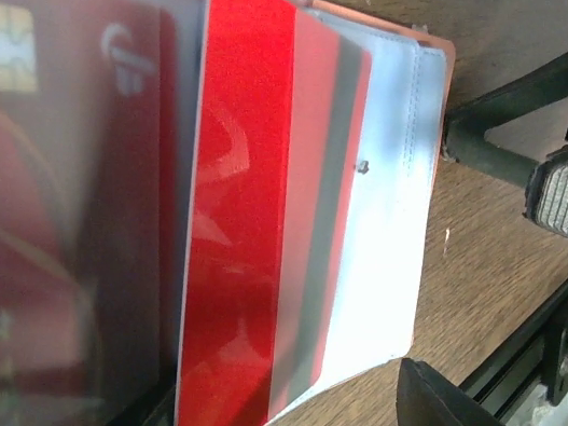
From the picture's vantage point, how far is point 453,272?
0.169 m

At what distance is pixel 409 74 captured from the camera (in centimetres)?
11.3

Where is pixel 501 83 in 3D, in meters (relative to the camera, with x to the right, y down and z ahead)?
(0.085, -0.051, 0.164)

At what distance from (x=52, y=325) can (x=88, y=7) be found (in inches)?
2.21

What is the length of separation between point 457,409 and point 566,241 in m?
0.233

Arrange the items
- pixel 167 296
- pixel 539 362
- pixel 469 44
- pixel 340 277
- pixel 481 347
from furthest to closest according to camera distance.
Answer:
1. pixel 539 362
2. pixel 481 347
3. pixel 469 44
4. pixel 340 277
5. pixel 167 296

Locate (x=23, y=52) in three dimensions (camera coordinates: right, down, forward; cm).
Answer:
(-4.1, -2.5, 6.8)

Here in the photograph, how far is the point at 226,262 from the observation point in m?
0.083

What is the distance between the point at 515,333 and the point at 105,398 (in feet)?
0.724

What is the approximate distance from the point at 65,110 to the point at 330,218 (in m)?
0.060

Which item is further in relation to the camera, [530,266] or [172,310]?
[530,266]

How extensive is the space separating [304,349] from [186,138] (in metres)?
0.059

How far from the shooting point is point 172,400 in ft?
0.245

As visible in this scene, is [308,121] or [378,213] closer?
[308,121]

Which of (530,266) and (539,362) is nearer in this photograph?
(530,266)

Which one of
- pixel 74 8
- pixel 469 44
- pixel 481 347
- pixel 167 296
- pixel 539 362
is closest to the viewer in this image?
pixel 74 8

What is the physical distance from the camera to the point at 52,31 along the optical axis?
0.227 feet

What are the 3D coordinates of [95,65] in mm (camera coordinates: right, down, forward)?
(-32, -25, 73)

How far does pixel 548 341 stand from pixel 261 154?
0.258 meters

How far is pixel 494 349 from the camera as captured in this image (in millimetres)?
213

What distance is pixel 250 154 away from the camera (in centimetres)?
8.1

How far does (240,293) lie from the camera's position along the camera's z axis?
0.087m

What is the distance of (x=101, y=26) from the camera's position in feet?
0.239
